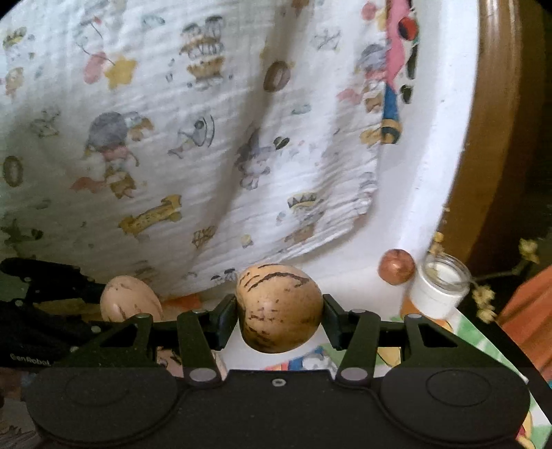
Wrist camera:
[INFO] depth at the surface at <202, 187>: 245 millimetres
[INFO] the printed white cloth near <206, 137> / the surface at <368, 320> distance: 204 millimetres
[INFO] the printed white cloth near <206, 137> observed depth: 218 millimetres
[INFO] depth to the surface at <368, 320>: 87 millimetres
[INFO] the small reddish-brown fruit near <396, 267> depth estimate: 401 millimetres
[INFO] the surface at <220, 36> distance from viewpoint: 167 millimetres
